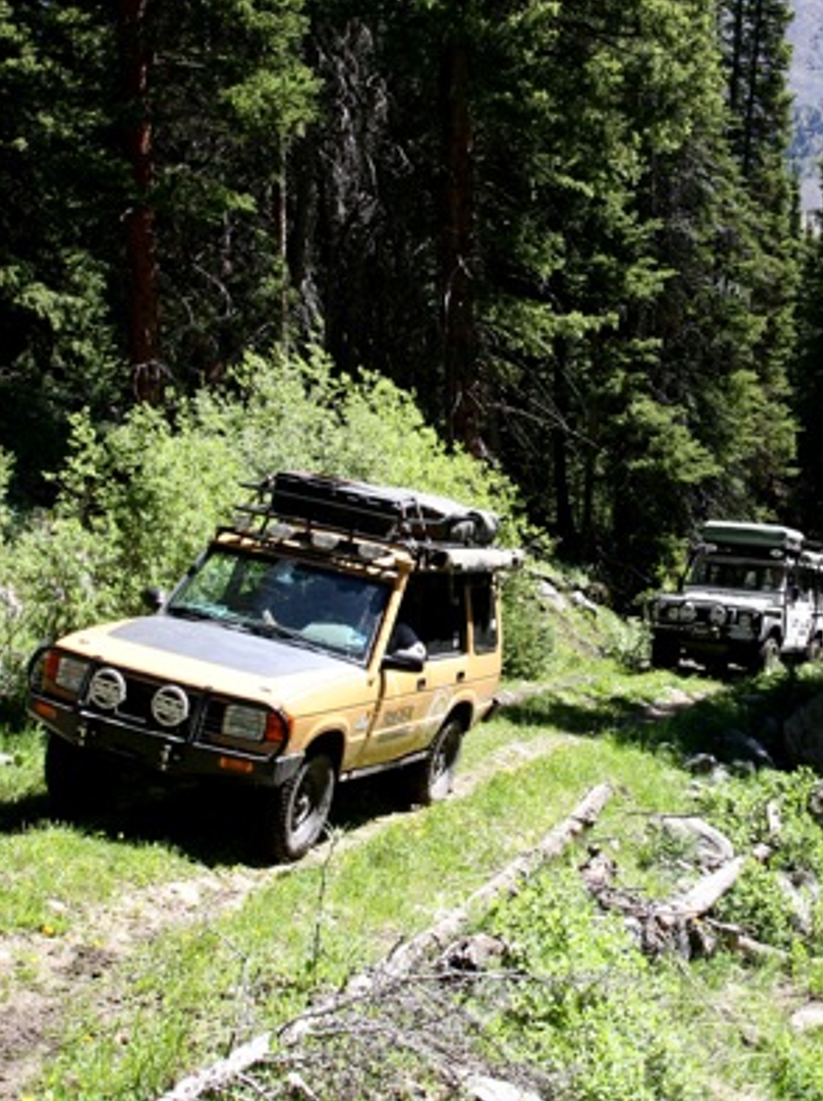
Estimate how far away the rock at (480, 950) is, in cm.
719.9
